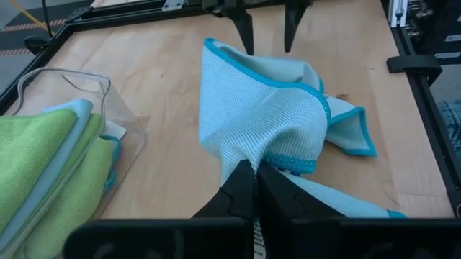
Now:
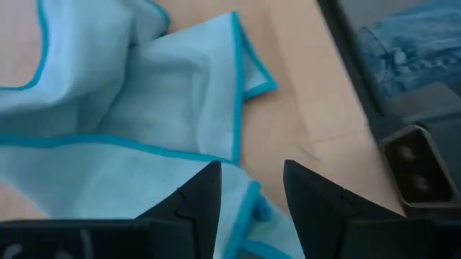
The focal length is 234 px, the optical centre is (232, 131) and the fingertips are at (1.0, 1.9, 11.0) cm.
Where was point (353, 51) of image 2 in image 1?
[440, 138]
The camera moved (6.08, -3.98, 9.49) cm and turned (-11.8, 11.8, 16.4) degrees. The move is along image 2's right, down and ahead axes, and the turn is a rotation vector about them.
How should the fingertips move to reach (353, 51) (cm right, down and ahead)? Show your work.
In image 1: (440, 138)
Lens distortion: small
Corrected for the turn = (440, 138) rotated by (11.8, -11.8, -16.4) degrees = (360, 45)
Parallax in x = 360 - 353 = 7 px, too small to triangulate
Depth by eye: about 19.6 cm
Right of the camera = (x - centre x) * depth / focal length = (353 - 232) * 19.6 / 234 = 10.1 cm
Down from the camera = (y - centre y) * depth / focal length = (51 - 131) * 19.6 / 234 = -6.7 cm
Offset = (right, down, depth) - fingertips = (10.1, -6.7, 19.6) - (1.0, 1.9, 11.0) = (9.1, -8.6, 8.6) cm
If I closed now, would that point be between the fingertips? no
